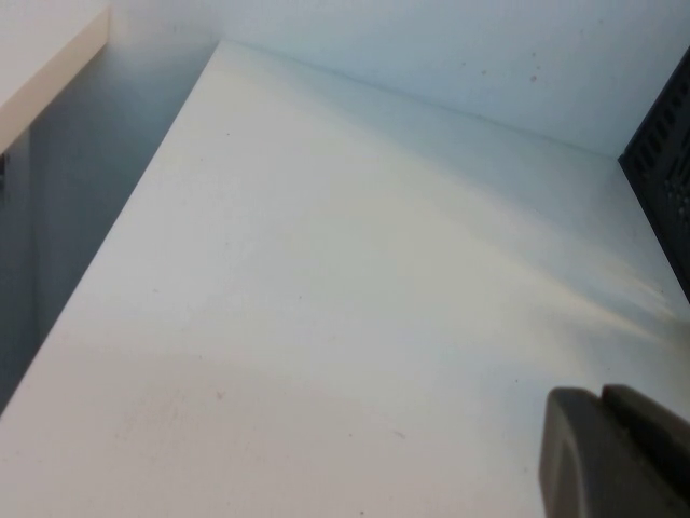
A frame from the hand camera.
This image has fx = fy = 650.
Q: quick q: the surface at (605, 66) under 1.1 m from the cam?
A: yes
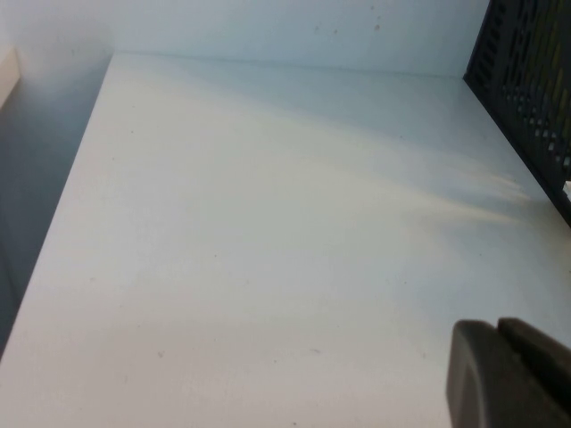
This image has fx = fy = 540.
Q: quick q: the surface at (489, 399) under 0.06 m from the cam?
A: no
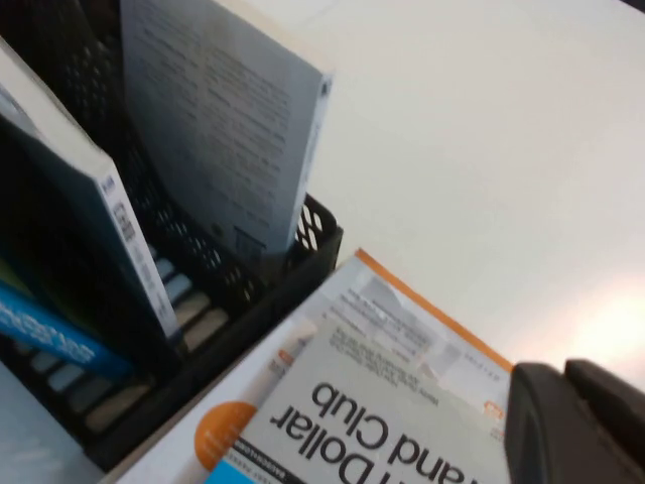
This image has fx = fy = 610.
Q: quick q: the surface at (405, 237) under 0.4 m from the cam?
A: no
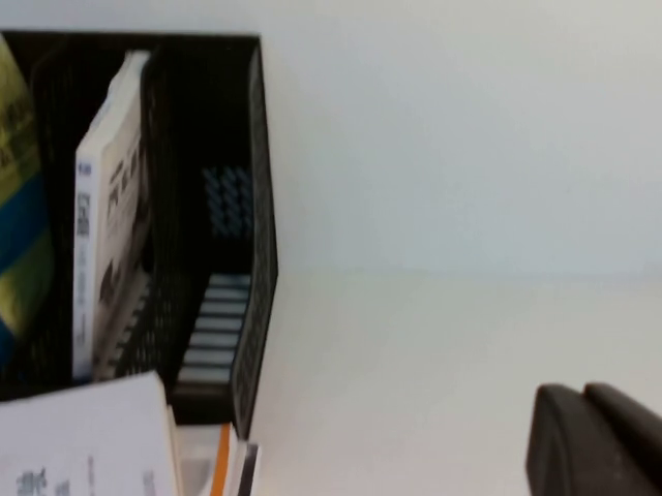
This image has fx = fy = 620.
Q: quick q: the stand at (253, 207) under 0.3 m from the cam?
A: no
